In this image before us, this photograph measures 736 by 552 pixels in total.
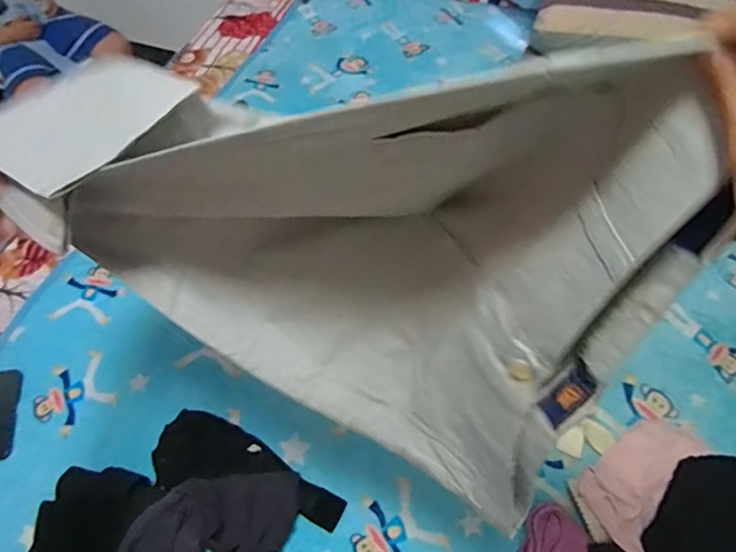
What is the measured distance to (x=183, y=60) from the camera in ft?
5.304

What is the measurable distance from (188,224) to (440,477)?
0.375 meters

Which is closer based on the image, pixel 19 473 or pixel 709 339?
pixel 19 473

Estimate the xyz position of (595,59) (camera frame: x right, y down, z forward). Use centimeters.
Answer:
(10.5, -10.1, 26.2)

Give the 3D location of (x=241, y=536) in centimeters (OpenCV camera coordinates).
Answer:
(-20.3, 41.7, 85.3)

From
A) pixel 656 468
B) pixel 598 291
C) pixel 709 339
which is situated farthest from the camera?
pixel 709 339

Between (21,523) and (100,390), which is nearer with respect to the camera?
(21,523)

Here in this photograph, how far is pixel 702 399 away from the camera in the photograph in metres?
1.074

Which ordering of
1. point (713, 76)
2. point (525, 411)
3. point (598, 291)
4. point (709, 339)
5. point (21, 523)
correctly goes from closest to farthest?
point (713, 76)
point (598, 291)
point (525, 411)
point (21, 523)
point (709, 339)

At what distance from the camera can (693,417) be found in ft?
3.487

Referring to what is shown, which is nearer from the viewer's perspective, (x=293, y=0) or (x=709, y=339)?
(x=709, y=339)

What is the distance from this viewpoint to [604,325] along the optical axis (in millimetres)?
338

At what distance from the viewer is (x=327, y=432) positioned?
0.966 meters

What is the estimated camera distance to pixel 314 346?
0.591m

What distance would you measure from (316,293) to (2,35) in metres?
1.923

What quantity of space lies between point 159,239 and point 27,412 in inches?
24.90

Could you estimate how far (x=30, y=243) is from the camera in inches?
46.39

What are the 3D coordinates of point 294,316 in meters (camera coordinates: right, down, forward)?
(-0.082, 0.045, 0.596)

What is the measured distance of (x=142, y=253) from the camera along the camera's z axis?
57.0 cm

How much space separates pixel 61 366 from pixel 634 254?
1.046 metres

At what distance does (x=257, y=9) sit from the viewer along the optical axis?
178.0cm

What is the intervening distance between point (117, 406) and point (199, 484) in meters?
0.239

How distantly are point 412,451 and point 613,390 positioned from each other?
0.662m
